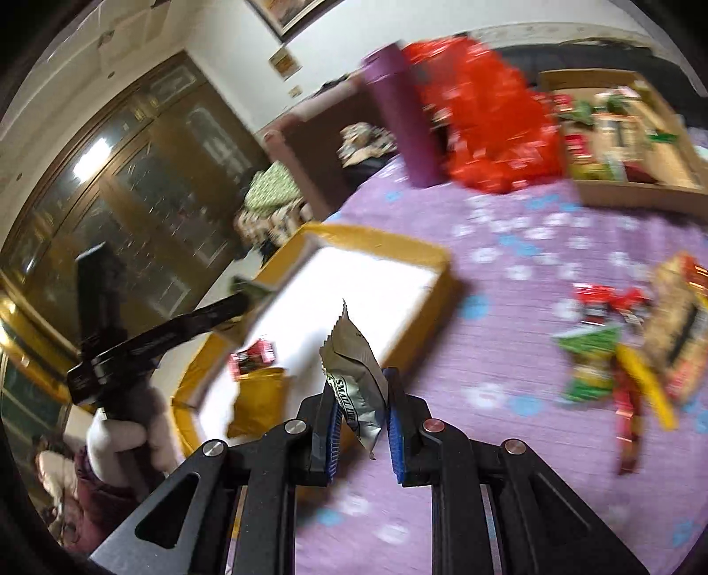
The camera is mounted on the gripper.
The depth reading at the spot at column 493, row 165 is 28 centimetres.
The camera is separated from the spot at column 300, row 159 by 116 centimetres.
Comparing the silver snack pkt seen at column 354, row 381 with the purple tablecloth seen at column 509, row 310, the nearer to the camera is the silver snack pkt.
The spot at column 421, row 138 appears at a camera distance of 31 centimetres.
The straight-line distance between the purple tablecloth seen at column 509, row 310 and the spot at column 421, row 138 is 26 centimetres.
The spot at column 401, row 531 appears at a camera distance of 14 centimetres.
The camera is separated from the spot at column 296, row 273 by 37 centimetres.
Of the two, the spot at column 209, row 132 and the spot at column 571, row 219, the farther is the spot at column 209, row 132.
